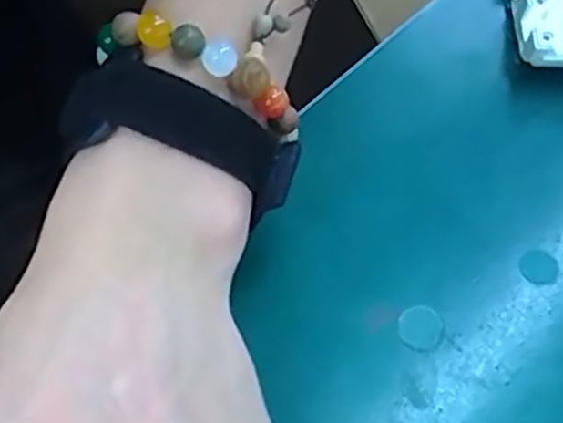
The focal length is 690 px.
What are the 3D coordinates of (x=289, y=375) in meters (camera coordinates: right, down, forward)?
(0.003, 0.057, 0.239)

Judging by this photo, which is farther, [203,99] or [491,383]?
[491,383]

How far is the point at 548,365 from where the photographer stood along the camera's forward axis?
234 millimetres

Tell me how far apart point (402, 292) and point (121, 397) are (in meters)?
0.116

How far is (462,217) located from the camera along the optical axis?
0.877 feet

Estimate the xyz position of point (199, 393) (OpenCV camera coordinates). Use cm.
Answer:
(-2.2, 4.8, 18.3)

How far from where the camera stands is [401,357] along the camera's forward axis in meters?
0.239

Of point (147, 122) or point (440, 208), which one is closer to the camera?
point (147, 122)

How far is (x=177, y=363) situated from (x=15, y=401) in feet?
0.129

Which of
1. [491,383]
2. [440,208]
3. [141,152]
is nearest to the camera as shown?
[141,152]

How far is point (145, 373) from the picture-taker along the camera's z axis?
0.176 metres

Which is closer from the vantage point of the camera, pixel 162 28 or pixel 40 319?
pixel 40 319

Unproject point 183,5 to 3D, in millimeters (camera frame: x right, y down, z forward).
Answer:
(-30, -63, 217)

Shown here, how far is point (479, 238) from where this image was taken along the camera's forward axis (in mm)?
261

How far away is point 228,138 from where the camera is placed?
0.207 meters

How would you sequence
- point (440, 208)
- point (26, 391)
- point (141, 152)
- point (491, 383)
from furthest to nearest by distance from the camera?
point (440, 208)
point (491, 383)
point (141, 152)
point (26, 391)

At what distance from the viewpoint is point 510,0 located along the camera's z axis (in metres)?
0.304

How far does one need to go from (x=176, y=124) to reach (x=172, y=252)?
0.038 meters

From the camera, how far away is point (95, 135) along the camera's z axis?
197mm

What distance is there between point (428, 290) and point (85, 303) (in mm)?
126

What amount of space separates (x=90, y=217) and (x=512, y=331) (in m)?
0.150

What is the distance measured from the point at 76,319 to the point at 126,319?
0.012m

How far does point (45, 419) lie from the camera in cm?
16.4
